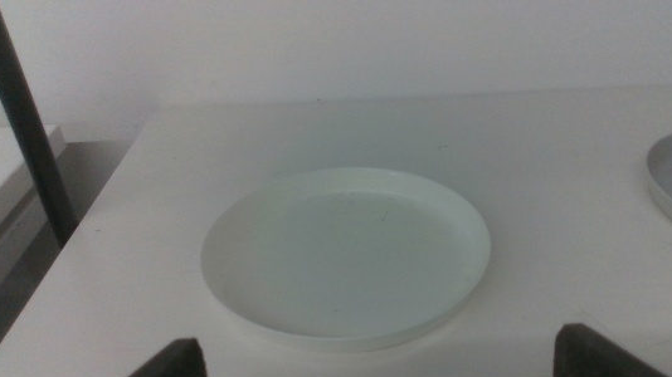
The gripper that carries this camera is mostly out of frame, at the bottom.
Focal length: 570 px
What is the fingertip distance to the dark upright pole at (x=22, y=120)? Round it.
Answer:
36 cm
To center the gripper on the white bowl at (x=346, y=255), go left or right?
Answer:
left
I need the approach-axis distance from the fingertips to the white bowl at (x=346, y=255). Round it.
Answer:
26 cm
